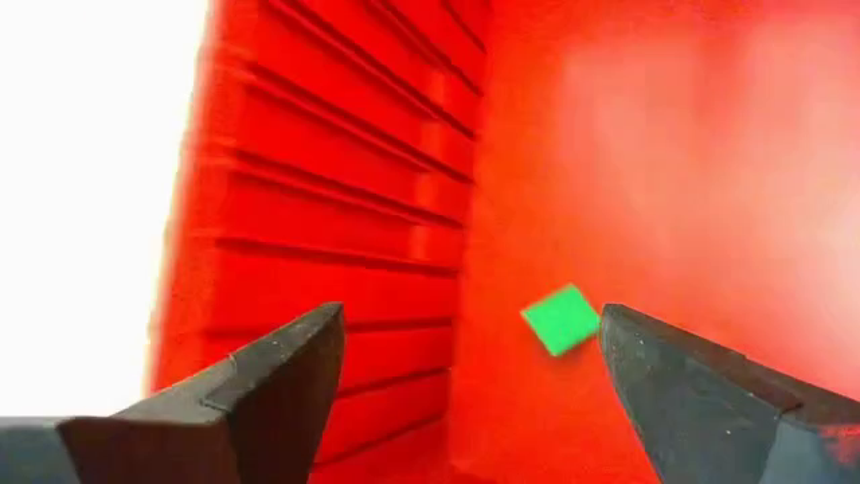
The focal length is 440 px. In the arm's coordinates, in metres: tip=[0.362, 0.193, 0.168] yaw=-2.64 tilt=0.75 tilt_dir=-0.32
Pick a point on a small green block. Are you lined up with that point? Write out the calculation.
Small green block: pixel (562, 317)
Spot straight below the gripper: (610, 322)
Gap right in the image ≈ -0.026 m
Gap up in the image ≈ 0.003 m
Image right, in the arm's axes = (cos(yaw), sin(yaw)) = (cos(-2.64), sin(-2.64)) = (-0.877, -0.481)
Image up, in the arm's axes = (-sin(yaw), cos(yaw)) = (0.481, -0.877)
Move = gap right × image right + gap up × image up = -0.026 × (-0.877, -0.481) + 0.003 × (0.481, -0.877) = (0.024, 0.010) m
Goal = tip + move = (0.362, 0.193) + (0.024, 0.010) = (0.386, 0.203) m
Length of the move = √(0.024² + 0.010²) = 0.026 m
Lined up (within 0.02 m)? 0.026 ≥ 0.02, so no
